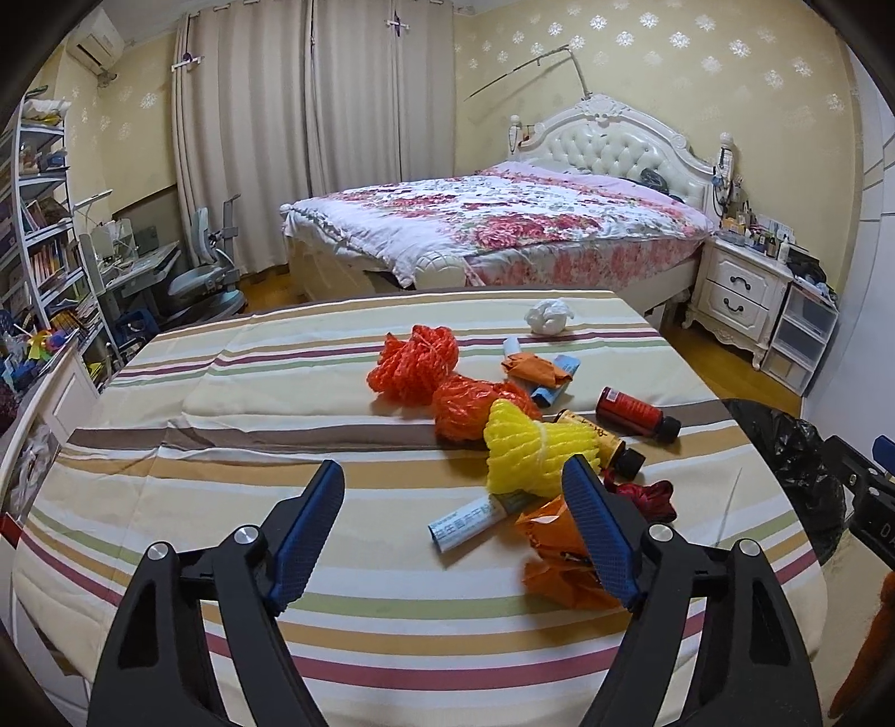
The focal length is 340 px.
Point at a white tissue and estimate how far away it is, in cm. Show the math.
Pixel: (548, 316)
Endpoints: (537, 304), (560, 332)
Span in pixels = sqrt((560 - 537)^2 + (332 - 304)^2) = 36 px
Physical span ≈ 3.8 cm
Distance from the camera = focal length * physical span / span in pixels = 340 * 3.8 / 36 = 35.9 cm
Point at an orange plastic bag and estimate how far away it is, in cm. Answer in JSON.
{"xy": [564, 576], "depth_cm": 14.2}
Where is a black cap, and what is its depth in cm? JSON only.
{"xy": [669, 428], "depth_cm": 22.1}
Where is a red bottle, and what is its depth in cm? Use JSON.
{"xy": [616, 407], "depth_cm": 24.1}
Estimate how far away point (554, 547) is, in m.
0.14
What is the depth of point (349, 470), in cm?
22.6
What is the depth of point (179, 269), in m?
1.79
